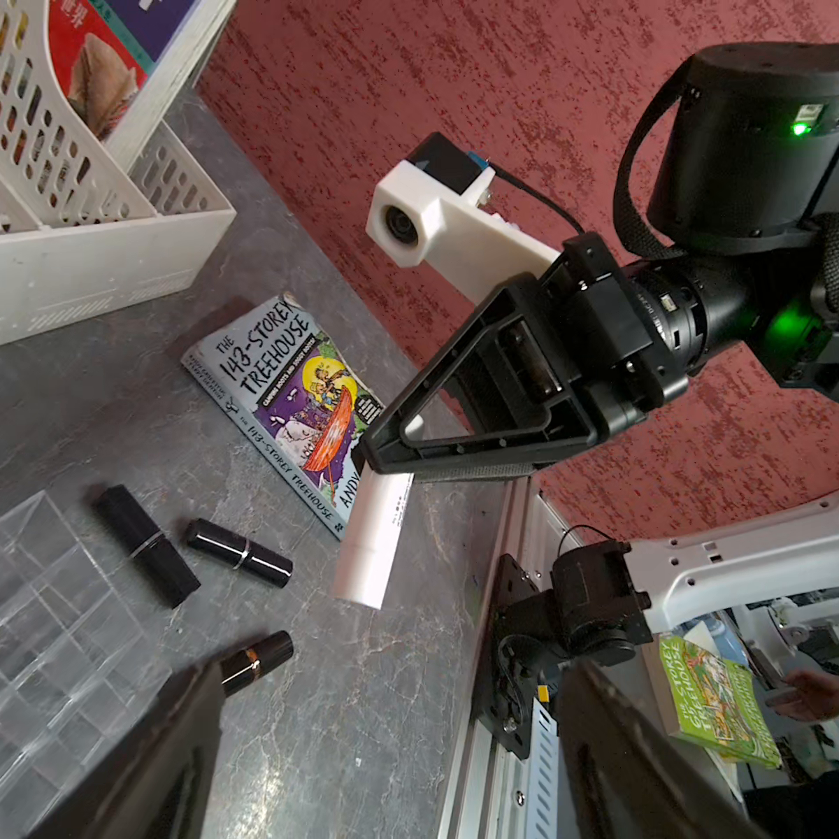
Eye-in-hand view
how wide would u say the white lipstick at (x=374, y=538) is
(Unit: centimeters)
My estimate is 1.9 centimeters.
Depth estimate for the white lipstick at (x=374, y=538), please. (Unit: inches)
Estimated at 6.4 inches.
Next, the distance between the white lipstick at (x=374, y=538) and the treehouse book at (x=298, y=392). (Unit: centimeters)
Roughly 28.0 centimeters.
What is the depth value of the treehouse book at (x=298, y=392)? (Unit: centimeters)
The depth is 42.5 centimeters.
